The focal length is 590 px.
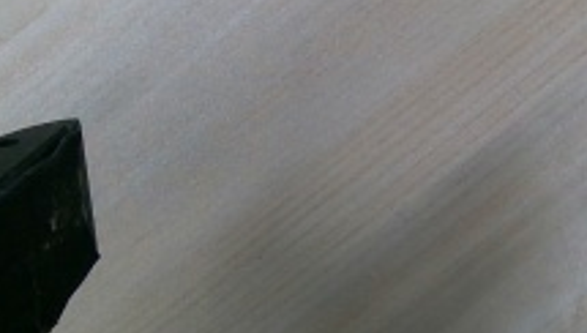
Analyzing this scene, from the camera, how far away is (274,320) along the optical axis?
13.6 cm

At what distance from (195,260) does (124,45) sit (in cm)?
5.3

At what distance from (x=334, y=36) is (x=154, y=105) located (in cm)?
4.5

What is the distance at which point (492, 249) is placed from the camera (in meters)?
0.131

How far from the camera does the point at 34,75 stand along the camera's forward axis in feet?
0.468

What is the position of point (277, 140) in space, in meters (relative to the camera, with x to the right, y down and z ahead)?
(-0.003, -0.006, 0.136)

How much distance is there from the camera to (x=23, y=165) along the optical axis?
79 millimetres

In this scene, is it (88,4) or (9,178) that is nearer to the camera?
(9,178)

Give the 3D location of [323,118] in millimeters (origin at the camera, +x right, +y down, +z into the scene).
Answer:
(7, -11, 135)

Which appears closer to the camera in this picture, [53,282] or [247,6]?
[53,282]

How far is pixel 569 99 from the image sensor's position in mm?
130

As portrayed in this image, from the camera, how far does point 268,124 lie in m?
0.137

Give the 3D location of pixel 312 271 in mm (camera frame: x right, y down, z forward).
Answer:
(5, 24, 135)

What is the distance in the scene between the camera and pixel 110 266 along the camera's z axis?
140 mm

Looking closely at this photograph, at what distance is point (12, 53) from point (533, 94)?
12.2cm

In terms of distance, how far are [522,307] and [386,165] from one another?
0.144 ft

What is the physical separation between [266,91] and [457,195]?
0.050 meters

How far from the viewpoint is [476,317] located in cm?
13.1

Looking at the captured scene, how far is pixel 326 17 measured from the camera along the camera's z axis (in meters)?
0.136

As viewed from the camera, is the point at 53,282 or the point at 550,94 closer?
the point at 53,282
